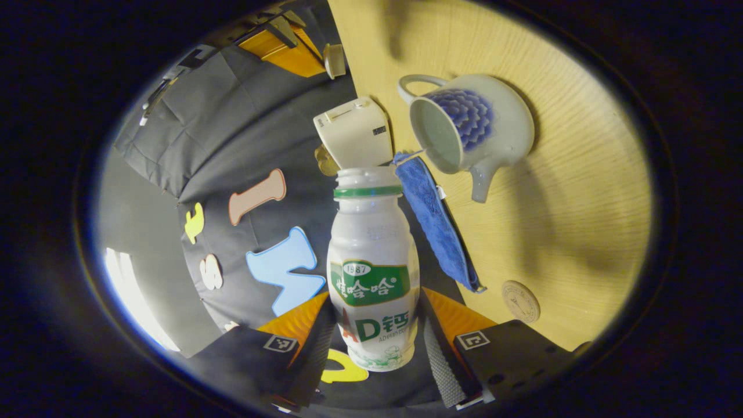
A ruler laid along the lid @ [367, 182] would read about 34 mm.
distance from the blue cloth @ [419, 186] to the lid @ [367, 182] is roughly 304 mm
